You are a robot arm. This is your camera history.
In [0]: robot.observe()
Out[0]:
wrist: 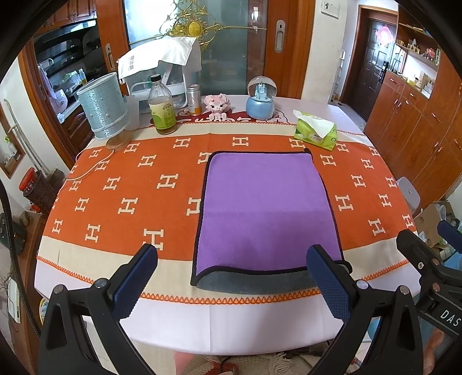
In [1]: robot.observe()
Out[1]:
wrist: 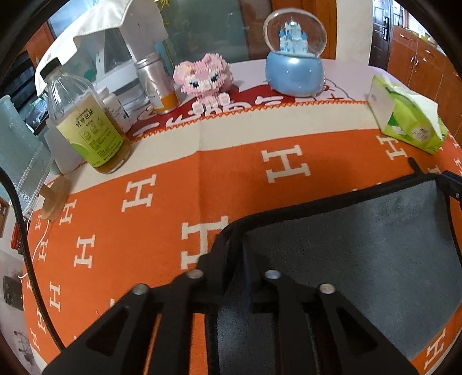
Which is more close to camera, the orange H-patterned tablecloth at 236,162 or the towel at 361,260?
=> the towel
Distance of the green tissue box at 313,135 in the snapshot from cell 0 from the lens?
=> about 465 mm
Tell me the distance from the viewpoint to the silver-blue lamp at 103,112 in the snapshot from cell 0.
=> about 369 mm
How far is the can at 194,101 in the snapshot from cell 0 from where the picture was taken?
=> about 554 mm
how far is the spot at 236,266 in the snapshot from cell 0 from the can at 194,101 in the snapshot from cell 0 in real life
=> about 541 mm
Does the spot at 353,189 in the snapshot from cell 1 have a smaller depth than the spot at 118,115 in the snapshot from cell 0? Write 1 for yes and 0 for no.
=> 1
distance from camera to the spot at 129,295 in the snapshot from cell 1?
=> about 58 mm
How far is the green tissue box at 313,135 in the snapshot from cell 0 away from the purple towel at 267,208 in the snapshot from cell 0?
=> about 286 mm
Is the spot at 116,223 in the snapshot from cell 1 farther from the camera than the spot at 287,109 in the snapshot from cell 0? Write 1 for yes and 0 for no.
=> 0
